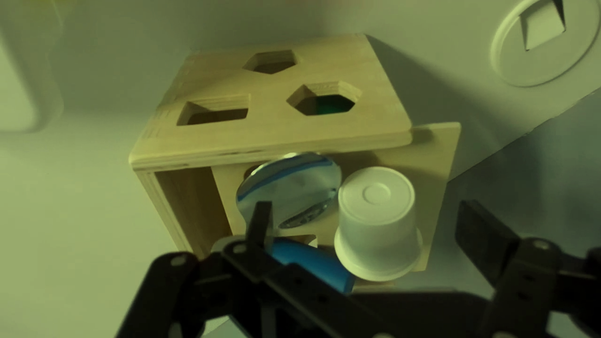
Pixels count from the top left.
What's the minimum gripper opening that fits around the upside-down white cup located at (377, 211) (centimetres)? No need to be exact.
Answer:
4 cm
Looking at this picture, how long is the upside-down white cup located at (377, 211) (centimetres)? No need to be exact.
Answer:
6 cm
